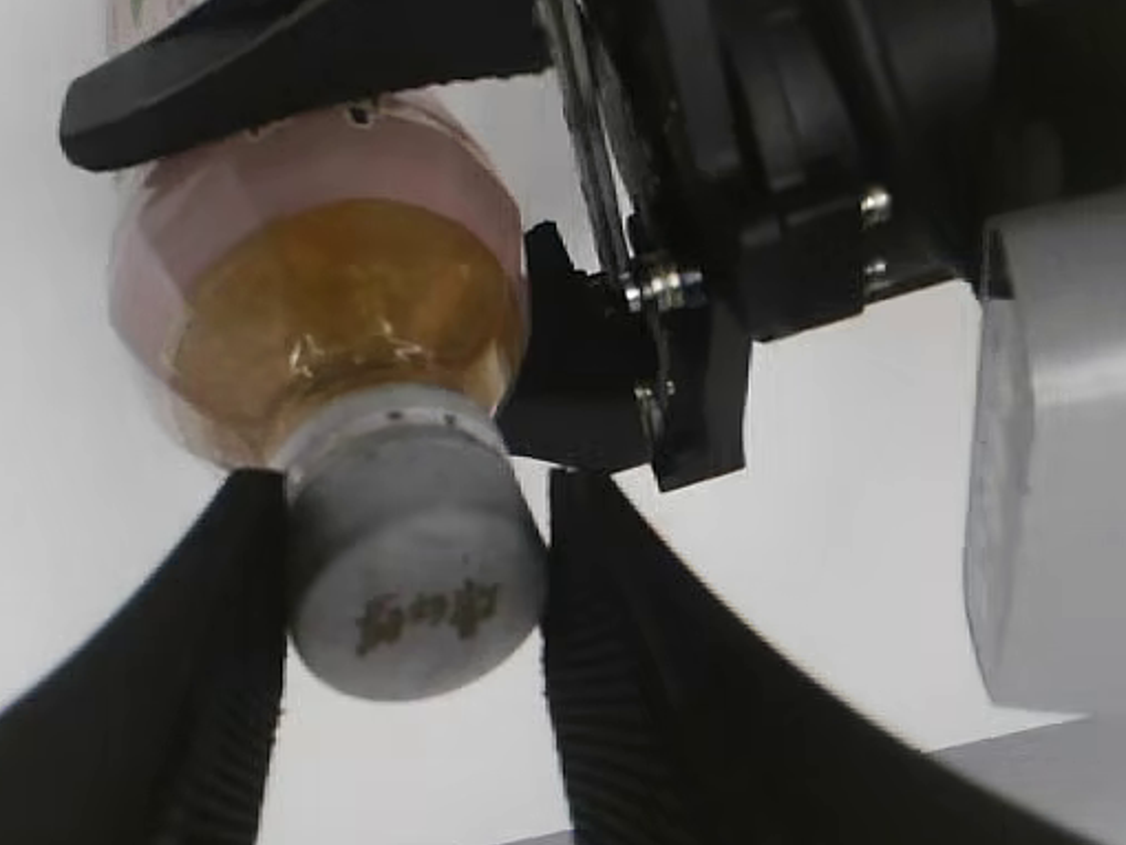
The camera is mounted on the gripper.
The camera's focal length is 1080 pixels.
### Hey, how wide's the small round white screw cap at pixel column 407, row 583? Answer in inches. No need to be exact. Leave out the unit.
1

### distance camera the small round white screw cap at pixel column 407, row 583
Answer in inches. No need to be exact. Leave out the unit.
4

